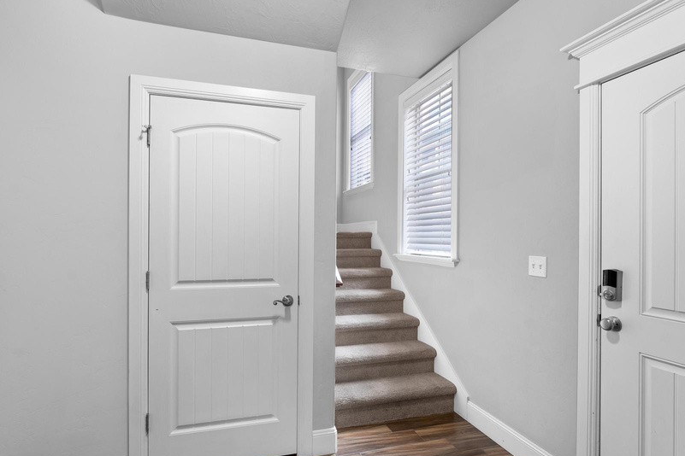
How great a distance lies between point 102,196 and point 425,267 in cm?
241

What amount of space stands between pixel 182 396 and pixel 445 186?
2.35 metres

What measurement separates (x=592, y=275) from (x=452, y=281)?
117cm

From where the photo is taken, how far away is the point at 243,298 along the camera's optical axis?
211cm

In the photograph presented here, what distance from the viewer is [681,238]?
5.07 ft

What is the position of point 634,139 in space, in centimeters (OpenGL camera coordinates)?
(119, 36, -171)

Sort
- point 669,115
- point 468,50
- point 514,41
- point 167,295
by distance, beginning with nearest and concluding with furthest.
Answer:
1. point 669,115
2. point 167,295
3. point 514,41
4. point 468,50

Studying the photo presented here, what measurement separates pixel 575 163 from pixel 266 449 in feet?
7.10

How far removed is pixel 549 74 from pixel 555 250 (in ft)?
2.98

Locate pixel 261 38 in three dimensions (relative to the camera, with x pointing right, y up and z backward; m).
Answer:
(-0.44, 1.03, -2.15)

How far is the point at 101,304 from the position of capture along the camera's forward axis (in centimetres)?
187

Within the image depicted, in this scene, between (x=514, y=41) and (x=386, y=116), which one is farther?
(x=386, y=116)

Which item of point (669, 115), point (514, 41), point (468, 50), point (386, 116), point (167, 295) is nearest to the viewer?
point (669, 115)

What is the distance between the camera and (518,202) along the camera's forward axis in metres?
2.32

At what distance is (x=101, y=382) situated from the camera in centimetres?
186

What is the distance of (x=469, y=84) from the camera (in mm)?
2792

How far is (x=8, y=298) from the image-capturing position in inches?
68.7

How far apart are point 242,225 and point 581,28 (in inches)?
75.3

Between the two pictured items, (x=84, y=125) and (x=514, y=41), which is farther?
(x=514, y=41)

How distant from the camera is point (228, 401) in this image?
6.79ft

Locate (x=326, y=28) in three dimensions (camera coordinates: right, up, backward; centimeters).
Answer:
(-9, 108, -218)

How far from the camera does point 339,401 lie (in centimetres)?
254

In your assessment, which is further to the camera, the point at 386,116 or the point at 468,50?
the point at 386,116
